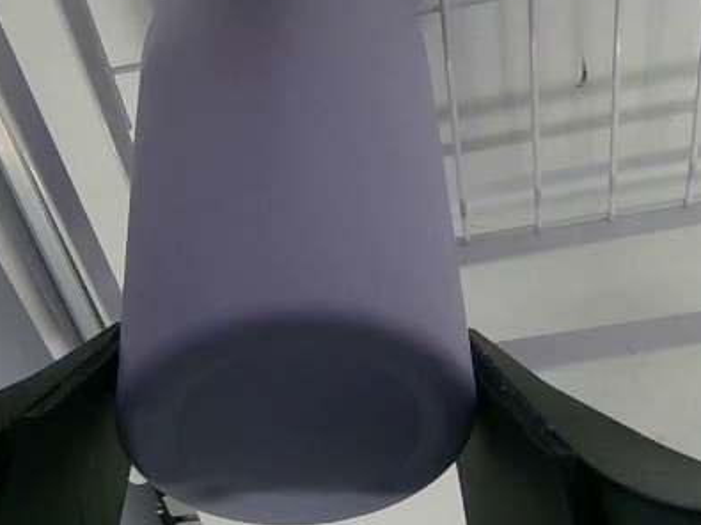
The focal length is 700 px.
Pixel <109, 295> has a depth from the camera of 32.4 centimeters.
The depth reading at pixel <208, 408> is 10.3 centimeters.
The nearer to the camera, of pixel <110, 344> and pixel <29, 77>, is pixel <110, 344>.
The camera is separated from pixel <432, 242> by 11.5 centimeters.
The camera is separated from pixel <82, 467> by 10.6 centimeters.
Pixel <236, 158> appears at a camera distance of 10.9 centimeters.
